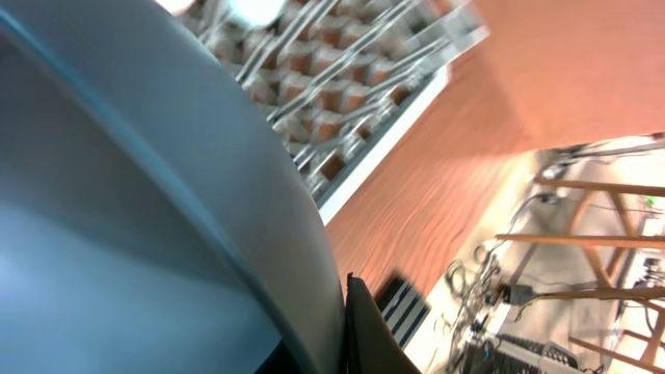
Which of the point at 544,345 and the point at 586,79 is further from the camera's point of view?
the point at 544,345

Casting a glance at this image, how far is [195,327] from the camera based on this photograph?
14.5 cm

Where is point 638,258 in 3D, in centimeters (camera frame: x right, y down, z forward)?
(212.4, 50.0, 229.6)

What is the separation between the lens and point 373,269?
16.18 inches

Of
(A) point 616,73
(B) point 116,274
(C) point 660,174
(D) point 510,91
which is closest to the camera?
(B) point 116,274

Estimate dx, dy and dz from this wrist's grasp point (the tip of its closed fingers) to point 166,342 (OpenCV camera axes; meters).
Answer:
(-0.073, 0.036, 0.056)

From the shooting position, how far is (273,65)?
0.36 meters

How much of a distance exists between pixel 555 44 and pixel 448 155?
0.20 meters

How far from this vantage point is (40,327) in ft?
0.49

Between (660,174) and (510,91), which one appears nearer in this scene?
(510,91)

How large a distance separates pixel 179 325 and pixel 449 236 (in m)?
0.40

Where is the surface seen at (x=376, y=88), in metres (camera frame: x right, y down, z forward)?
(0.057, -0.116, 0.405)

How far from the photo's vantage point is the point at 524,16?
448 mm

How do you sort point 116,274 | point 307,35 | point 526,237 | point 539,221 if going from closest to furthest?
point 116,274, point 307,35, point 526,237, point 539,221

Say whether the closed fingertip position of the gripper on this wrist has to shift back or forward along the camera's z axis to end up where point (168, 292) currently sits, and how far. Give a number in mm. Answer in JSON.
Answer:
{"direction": "forward", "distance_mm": 49}

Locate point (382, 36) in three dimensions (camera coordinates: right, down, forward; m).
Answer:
(0.066, -0.183, 0.414)

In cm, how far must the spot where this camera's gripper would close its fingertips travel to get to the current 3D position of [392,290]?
34.4

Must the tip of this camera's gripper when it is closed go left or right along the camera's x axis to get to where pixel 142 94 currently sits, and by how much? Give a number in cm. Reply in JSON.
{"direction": "left", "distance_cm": 3.2}

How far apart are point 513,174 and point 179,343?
0.54m

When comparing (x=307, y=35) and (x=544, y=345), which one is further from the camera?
(x=544, y=345)

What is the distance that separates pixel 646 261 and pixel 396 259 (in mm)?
2863

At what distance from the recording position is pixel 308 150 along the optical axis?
368 millimetres

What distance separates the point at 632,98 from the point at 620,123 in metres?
0.04

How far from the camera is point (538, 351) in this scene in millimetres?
1857

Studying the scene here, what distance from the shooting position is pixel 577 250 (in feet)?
6.90

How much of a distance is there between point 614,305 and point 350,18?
289.2 centimetres

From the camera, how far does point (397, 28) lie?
42.2 centimetres
